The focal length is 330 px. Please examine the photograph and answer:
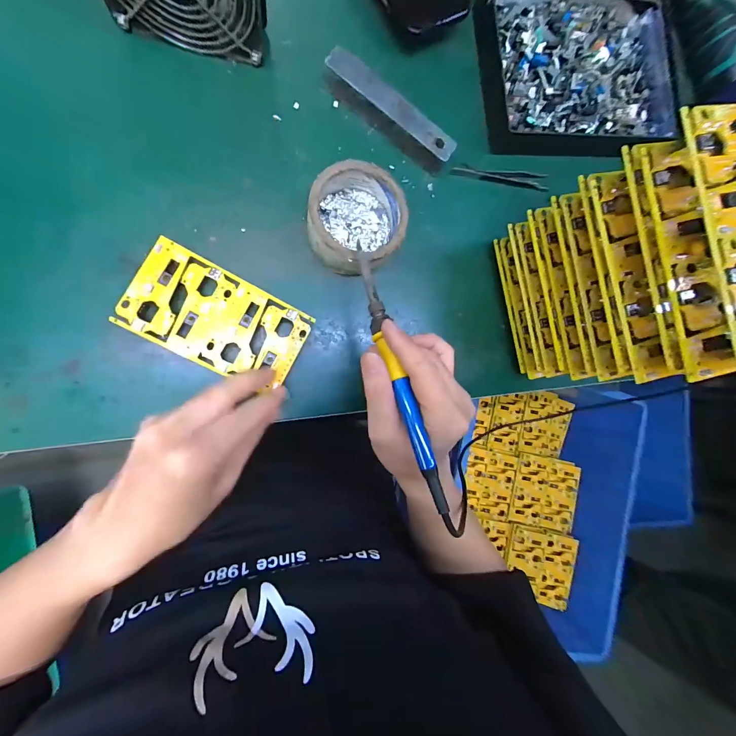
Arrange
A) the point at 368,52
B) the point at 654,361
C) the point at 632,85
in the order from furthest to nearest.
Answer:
the point at 632,85 → the point at 368,52 → the point at 654,361

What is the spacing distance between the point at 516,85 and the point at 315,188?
26.2 cm

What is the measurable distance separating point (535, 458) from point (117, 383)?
743 mm

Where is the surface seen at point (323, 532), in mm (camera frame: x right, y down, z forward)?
(-45, 167, 338)

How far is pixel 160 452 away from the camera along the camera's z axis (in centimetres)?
18.6

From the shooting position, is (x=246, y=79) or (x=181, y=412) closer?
(x=181, y=412)

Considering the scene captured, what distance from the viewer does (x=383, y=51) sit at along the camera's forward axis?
1.128 ft

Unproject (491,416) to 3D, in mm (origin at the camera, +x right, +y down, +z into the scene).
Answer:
(269, 105, 724)

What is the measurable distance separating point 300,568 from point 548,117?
0.502 meters

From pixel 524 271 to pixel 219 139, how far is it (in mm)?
304

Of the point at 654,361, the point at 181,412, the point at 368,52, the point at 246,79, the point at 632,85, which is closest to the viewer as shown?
the point at 181,412

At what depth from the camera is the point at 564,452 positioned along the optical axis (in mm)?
878

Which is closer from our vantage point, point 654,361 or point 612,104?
point 654,361

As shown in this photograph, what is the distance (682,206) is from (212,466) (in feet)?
1.060

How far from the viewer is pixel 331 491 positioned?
0.348m

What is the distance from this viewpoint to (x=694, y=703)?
705mm

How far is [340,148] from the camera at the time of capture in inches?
12.81

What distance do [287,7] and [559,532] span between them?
94.7 cm

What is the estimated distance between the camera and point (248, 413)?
0.230 metres

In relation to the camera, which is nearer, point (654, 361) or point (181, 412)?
point (181, 412)

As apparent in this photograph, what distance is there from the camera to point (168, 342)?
0.270 m

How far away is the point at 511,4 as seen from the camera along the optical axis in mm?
340

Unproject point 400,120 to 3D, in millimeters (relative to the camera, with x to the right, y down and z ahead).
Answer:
(30, -234, 316)
